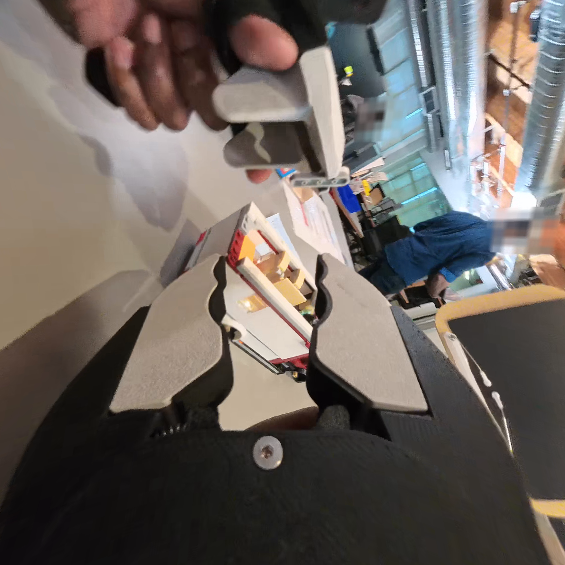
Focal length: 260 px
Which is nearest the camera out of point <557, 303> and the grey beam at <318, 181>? grey beam at <318, 181>
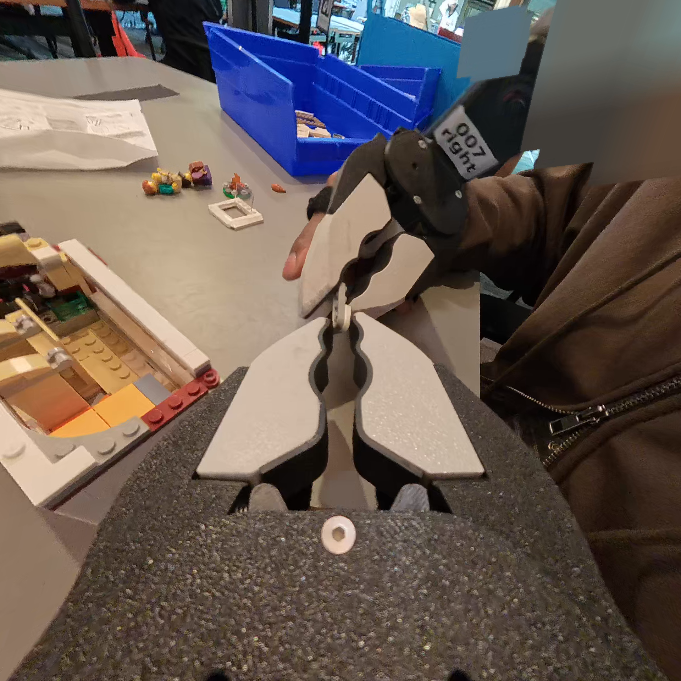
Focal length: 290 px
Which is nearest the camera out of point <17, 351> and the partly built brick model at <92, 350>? point <17, 351>
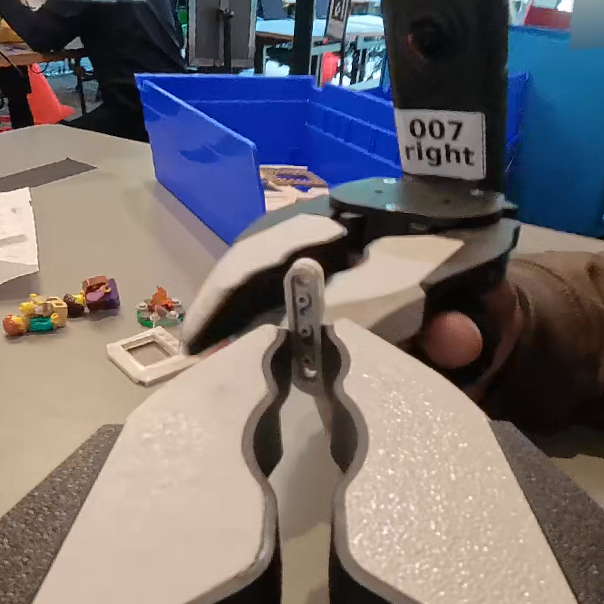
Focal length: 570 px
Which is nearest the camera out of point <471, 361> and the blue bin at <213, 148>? point <471, 361>
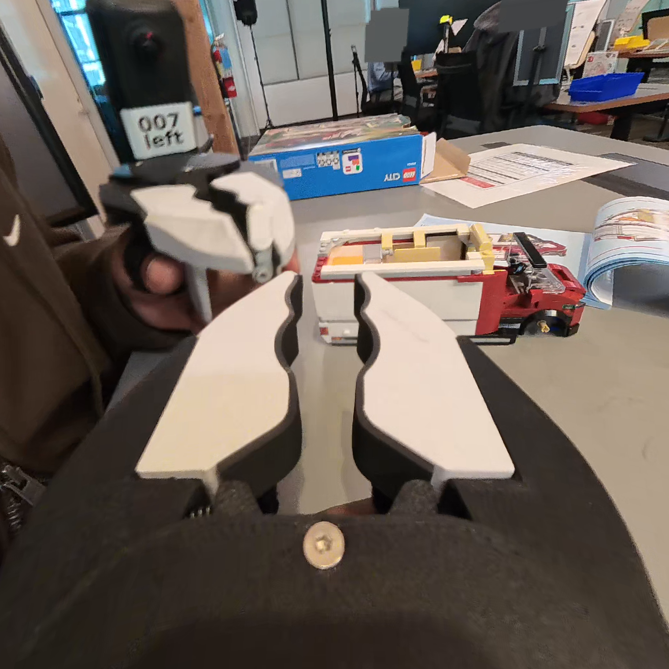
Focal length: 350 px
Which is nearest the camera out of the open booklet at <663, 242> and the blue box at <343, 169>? open booklet
